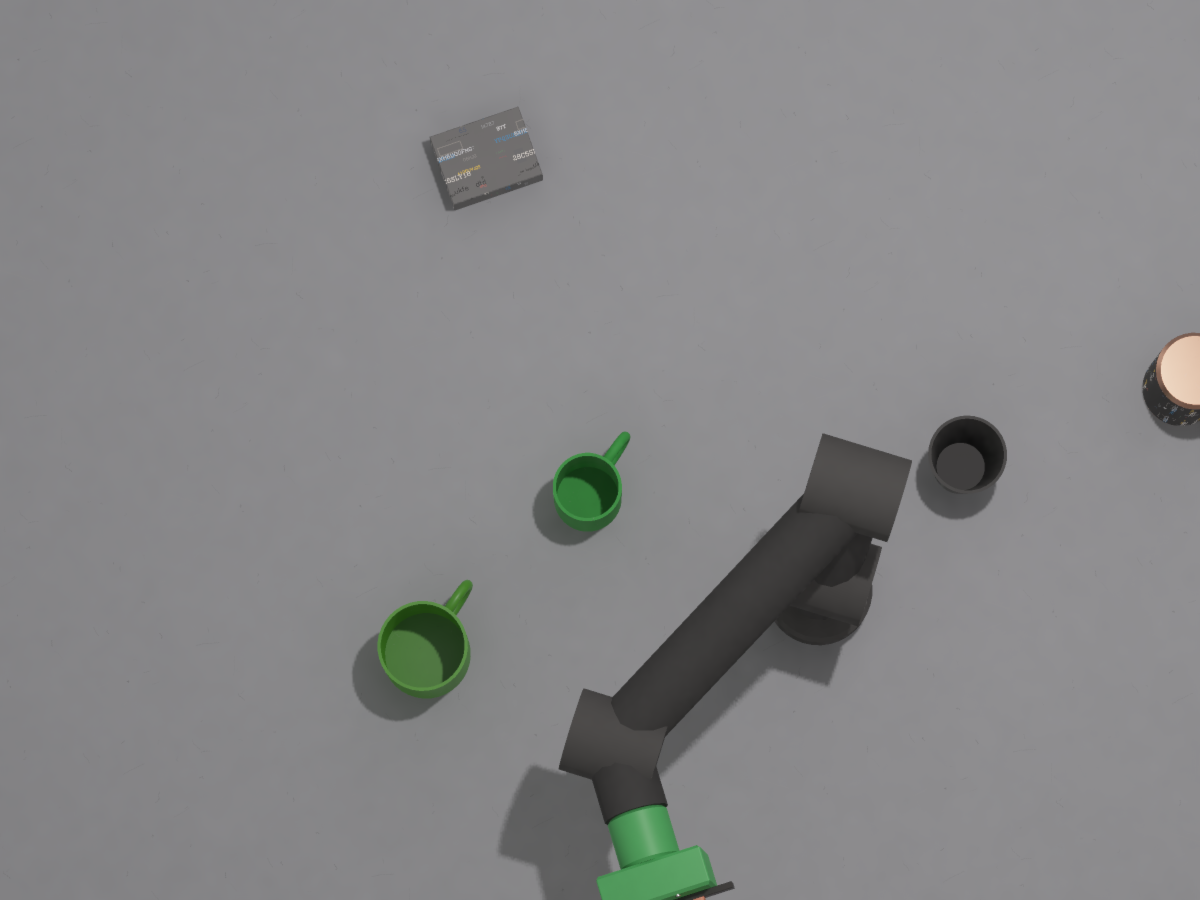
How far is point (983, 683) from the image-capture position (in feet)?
12.887

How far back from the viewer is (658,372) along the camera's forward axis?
156.49 inches

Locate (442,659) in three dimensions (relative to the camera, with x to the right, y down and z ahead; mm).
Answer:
(-152, 202, 3929)

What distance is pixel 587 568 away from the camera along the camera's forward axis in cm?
394.6

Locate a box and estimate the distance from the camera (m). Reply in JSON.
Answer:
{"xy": [486, 158], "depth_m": 3.978}

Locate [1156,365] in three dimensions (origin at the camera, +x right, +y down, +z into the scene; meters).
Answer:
(0.529, -0.080, 3.867)

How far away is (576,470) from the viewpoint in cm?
395.6

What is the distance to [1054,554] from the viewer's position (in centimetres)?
394.7

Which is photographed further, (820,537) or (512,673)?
(512,673)

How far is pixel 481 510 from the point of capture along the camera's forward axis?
3955 mm

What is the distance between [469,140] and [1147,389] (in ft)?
2.304

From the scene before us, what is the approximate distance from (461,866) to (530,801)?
9.1 cm

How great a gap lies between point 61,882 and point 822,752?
741 millimetres

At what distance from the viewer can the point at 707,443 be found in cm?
396.4

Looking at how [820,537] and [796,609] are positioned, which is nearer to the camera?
[820,537]

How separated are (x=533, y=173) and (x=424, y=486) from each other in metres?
0.324

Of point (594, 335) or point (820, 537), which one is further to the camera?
point (594, 335)

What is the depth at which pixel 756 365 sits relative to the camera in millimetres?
3975
